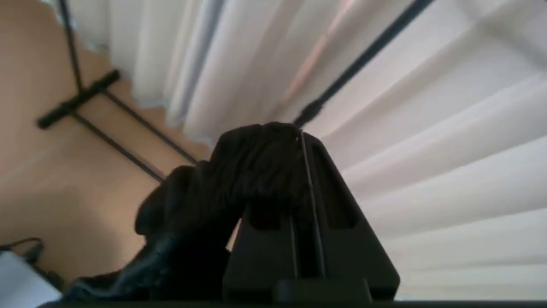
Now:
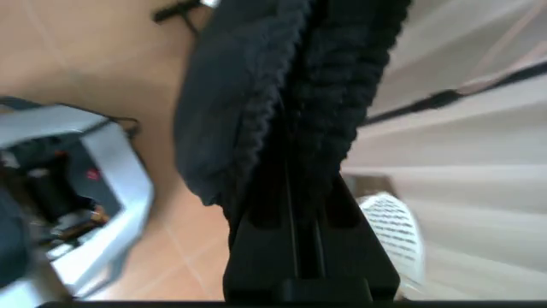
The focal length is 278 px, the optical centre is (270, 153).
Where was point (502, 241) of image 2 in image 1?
[427, 213]
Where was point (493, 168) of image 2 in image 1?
[388, 153]
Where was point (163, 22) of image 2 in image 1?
[52, 126]
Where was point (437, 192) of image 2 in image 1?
[362, 191]
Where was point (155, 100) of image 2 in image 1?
[61, 206]
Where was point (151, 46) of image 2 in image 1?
[43, 153]
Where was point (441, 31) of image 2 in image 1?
[296, 59]
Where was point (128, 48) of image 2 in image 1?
[15, 163]
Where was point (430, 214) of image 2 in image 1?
[367, 213]
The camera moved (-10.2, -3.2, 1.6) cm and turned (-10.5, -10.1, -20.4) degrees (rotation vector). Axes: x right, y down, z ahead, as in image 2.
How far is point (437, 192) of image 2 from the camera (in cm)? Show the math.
Same point in image 1: (362, 191)
Lens distortion: small
Corrected for the turn = (362, 191) rotated by (10.5, 10.1, 20.4) degrees = (405, 182)
Parallax in x = 405 - 437 = -32 px
Pixels from centre = 405 - 270 = 135 px
Depth = (focal length · move right - pixels from centre · move ahead) / parallax = (278 · (-10.2) - 135 · 1.6) / (-32) = (-2835.6 - 216) / (-32) = -3051.6 / (-32) = 95.4 cm
